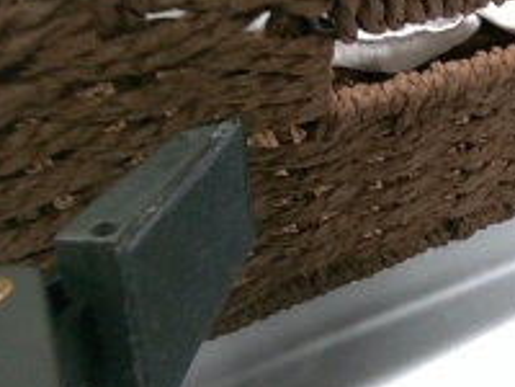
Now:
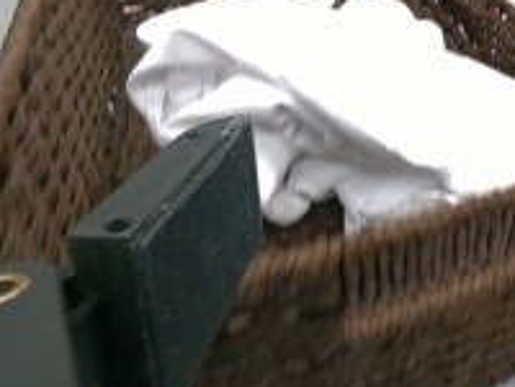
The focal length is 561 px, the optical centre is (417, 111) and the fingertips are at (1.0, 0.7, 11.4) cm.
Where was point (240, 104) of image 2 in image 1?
out of view
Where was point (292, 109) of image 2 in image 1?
out of view
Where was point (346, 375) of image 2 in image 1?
[332, 164]
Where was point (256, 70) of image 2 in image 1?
out of view
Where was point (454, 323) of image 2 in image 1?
[477, 106]
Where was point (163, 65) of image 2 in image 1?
out of view
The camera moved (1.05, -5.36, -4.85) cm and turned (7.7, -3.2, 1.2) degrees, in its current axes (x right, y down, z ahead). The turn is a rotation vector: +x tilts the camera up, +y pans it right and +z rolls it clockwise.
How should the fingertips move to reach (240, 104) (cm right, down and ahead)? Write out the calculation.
Same point in image 1: out of view, so can't triangulate
Estimated depth ~ 23.7 cm
Right of the camera = (x - centre x) * depth / focal length = (240 - 417) * 23.7 / 561 = -7.5 cm
Down from the camera = (y - centre y) * depth / focal length = (104 - 111) * 23.7 / 561 = -0.3 cm
From the fingertips = (right, down, depth) - fingertips = (-7.5, -0.3, 23.7) - (1.0, 0.7, 11.4) = (-8.5, -1.0, 12.3) cm
Between the fingers? no
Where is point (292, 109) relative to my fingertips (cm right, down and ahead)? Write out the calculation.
Same point in image 1: out of view, so can't triangulate
Estimated depth ~ 23.7 cm
Right of the camera = (x - centre x) * depth / focal length = (292 - 417) * 23.7 / 561 = -5.3 cm
Down from the camera = (y - centre y) * depth / focal length = (109 - 111) * 23.7 / 561 = -0.1 cm
From the fingertips = (right, down, depth) - fingertips = (-5.3, -0.1, 23.7) - (1.0, 0.7, 11.4) = (-6.3, -0.8, 12.3) cm
Between the fingers? no
